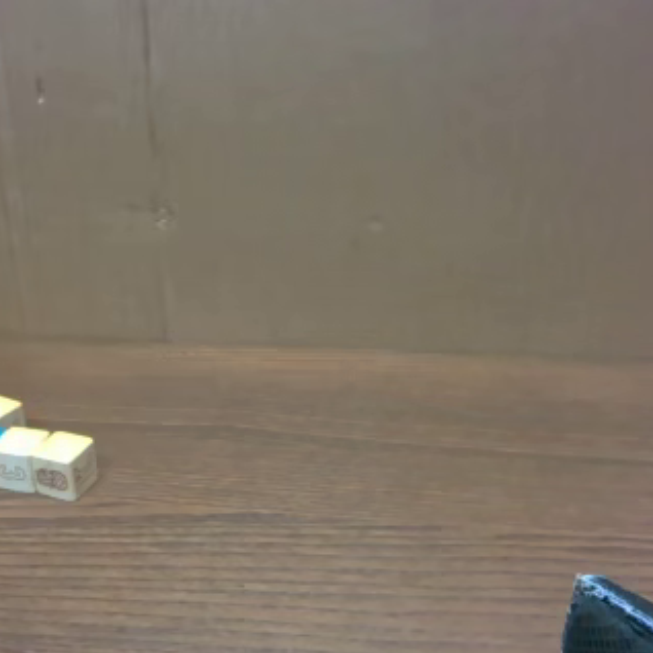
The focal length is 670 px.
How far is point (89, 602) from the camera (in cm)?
34.6
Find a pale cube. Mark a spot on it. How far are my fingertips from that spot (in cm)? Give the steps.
Where the fingertips would meet: at (237, 611), depth ≈ 9.5 cm
Pale cube: at (9, 452), depth ≈ 42.4 cm
Ahead = object depth − fingertip depth = 42.4 − 9.5 = 32.9 cm
Right of the fingertips ≈ -14.6 cm
Down from the fingertips ≈ 2.0 cm
Distance = √(ahead² + right² + down²) = √(32.9² + (-14.6)² + 2.0²) = 36.0 cm
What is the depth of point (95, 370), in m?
0.603
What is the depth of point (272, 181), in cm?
57.7
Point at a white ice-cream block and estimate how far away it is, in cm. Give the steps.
Location: (64, 458)
Edge pixels: (63, 432), (63, 500)
Span in the image = 500 − 432 = 68 px
True span ≈ 4.4 cm
Depth = focal length × true span ÷ span in the image = 670 × 4.4 ÷ 68 = 43.4 cm
